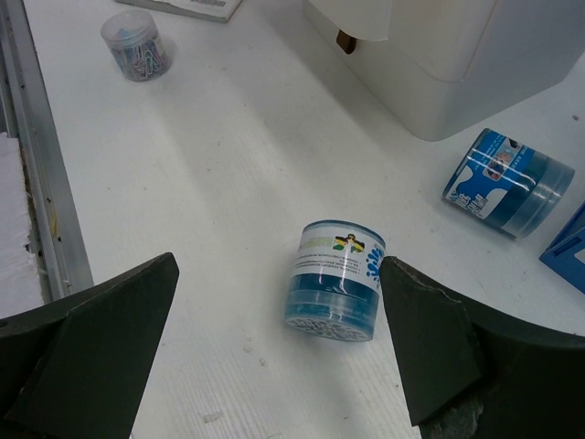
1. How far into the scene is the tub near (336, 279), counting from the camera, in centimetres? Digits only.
23
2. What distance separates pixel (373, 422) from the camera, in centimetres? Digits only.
25
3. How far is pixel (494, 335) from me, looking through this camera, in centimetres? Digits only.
7
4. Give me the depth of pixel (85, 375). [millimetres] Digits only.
86
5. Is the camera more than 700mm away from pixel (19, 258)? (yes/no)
No
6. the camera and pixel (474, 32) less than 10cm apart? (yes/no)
No
